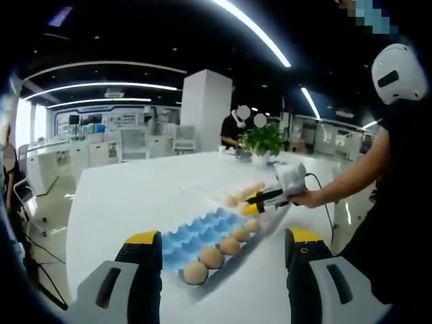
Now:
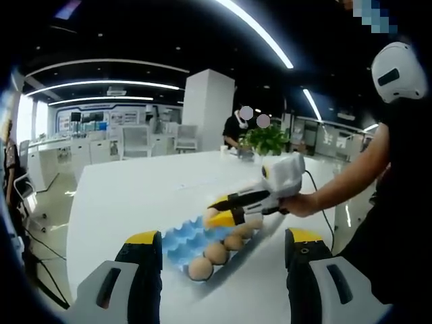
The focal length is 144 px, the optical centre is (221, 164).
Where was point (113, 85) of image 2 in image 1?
[111, 87]
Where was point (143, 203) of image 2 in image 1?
[140, 206]
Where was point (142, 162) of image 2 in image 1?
[140, 164]
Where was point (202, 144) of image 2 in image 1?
[201, 145]
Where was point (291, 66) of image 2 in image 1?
[289, 65]
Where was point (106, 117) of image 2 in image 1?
[104, 119]
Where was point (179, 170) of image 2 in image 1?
[177, 172]
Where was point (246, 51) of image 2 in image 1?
[243, 51]
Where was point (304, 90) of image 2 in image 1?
[302, 89]
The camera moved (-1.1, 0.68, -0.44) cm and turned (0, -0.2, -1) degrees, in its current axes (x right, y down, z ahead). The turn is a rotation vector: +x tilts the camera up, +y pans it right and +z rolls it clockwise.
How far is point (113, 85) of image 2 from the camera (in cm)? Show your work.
Same point in image 1: (111, 87)
Lens distortion: too large to triangulate
Depth ≈ 394.2 cm
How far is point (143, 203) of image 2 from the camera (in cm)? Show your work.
Same point in image 1: (140, 206)
Lens distortion: too large to triangulate
Depth ≈ 41.8 cm
